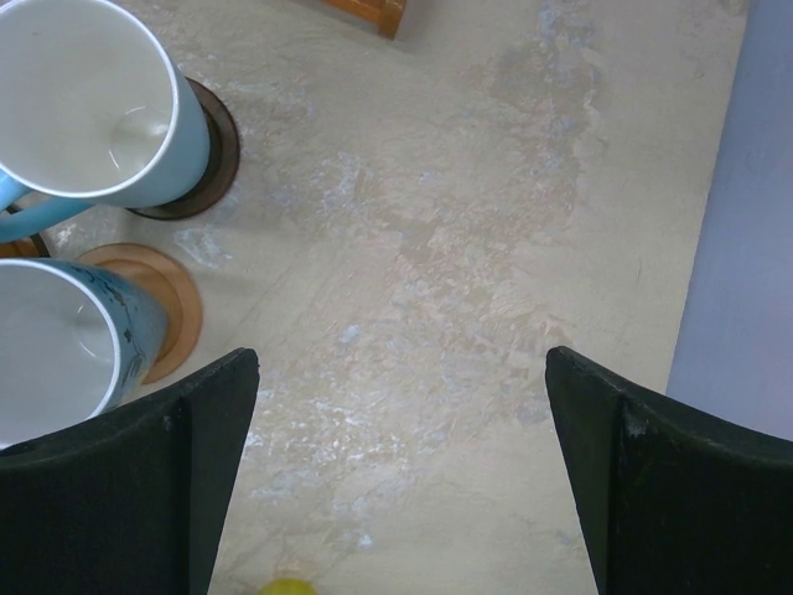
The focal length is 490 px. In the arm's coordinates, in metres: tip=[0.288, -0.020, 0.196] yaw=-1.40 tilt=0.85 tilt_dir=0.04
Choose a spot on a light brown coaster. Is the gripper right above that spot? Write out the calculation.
Light brown coaster: at (146, 267)
Going straight down, the gripper lands at: (363, 314)
Gap right in the picture ≈ -0.136 m
Gap up in the picture ≈ 0.032 m
Picture right, in the arm's axes = (cos(yaw), sin(yaw)) = (cos(-1.40), sin(-1.40)) = (0.170, -0.985)
Picture up, in the arm's axes = (-sin(yaw), cos(yaw)) = (0.985, 0.170)
Move = gap right × picture right + gap up × picture up = -0.136 × (0.170, -0.985) + 0.032 × (0.985, 0.170) = (0.008, 0.139) m
New position = tip + move = (0.288, -0.020) + (0.008, 0.139) = (0.296, 0.119) m
Length of the move = √(0.008² + 0.139²) = 0.139 m
Lined up (within 0.02 m)? 0.139 ≥ 0.02, so no
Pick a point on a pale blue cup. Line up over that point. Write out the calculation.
Pale blue cup: at (103, 124)
Going straight down, the gripper lands at: (363, 314)
Gap right in the picture ≈ -0.149 m
Gap up in the picture ≈ 0.113 m
Picture right, in the arm's axes = (cos(yaw), sin(yaw)) = (cos(-1.40), sin(-1.40)) = (0.170, -0.985)
Picture up, in the arm's axes = (-sin(yaw), cos(yaw)) = (0.985, 0.170)
Move = gap right × picture right + gap up × picture up = -0.149 × (0.170, -0.985) + 0.113 × (0.985, 0.170) = (0.086, 0.166) m
New position = tip + move = (0.288, -0.020) + (0.086, 0.166) = (0.374, 0.146) m
Length of the move = √(0.086² + 0.166²) = 0.187 m
Lined up to begin with (within 0.02 m)? 0.187 ≥ 0.02, so no
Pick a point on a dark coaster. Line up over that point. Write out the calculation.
Dark coaster: at (216, 182)
Going straight down, the gripper lands at: (363, 314)
Gap right in the picture ≈ -0.093 m
Gap up in the picture ≈ 0.085 m
Picture right, in the arm's axes = (cos(yaw), sin(yaw)) = (cos(-1.40), sin(-1.40)) = (0.170, -0.985)
Picture up, in the arm's axes = (-sin(yaw), cos(yaw)) = (0.985, 0.170)
Move = gap right × picture right + gap up × picture up = -0.093 × (0.170, -0.985) + 0.085 × (0.985, 0.170) = (0.068, 0.106) m
New position = tip + move = (0.288, -0.020) + (0.068, 0.106) = (0.356, 0.086) m
Length of the move = √(0.068² + 0.106²) = 0.126 m
Lined up to begin with (within 0.02 m)? 0.126 ≥ 0.02, so no
